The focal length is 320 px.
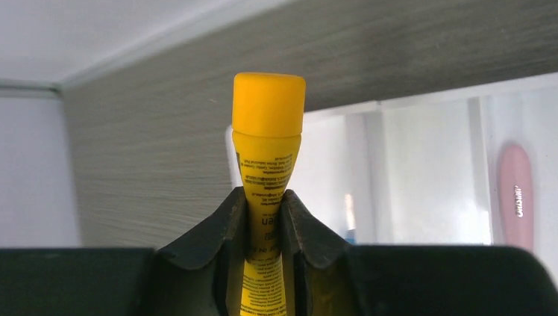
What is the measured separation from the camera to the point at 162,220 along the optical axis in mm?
438

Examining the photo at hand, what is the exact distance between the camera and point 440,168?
0.221 meters

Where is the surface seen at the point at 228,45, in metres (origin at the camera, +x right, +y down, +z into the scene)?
(-0.052, -0.115, 0.330)

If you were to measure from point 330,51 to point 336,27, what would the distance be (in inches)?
0.76

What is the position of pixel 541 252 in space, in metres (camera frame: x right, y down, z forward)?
(0.155, 0.056, 0.195)

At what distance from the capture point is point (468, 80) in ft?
0.684

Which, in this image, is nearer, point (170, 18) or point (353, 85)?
point (353, 85)

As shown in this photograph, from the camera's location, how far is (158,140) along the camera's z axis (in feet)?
1.384

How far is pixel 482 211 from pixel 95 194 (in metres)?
0.574

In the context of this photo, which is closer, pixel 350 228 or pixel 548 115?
pixel 548 115

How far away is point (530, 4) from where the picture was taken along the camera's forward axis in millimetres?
186

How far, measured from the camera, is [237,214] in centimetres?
10.6

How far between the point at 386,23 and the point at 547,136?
12.3 centimetres

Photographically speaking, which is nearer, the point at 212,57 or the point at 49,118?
the point at 212,57

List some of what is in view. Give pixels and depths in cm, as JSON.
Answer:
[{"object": "yellow toothpaste tube", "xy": [267, 115], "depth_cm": 11.6}]

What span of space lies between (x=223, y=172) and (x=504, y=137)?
0.254 metres

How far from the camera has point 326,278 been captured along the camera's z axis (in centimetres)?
4.3

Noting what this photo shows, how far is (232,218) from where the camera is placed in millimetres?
102
